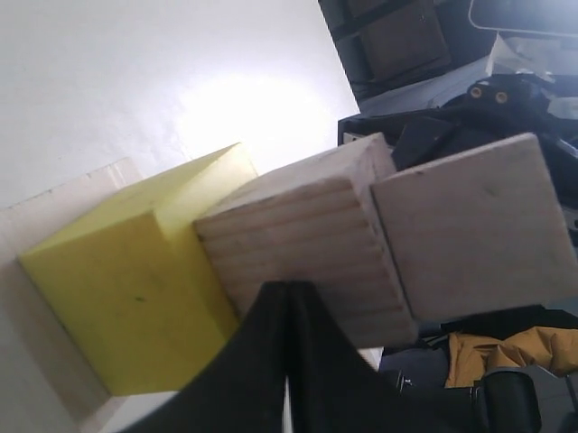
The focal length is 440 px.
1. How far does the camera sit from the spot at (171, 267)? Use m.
Close to 0.125m.
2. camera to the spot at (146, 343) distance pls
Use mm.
142mm.
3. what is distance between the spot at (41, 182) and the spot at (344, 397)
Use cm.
My estimate is 23.3cm.
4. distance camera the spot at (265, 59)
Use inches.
It's roughly 21.9in from the lens.
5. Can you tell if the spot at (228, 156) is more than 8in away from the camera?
No
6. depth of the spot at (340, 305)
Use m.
The camera is 0.117m from the spot at (340, 305).
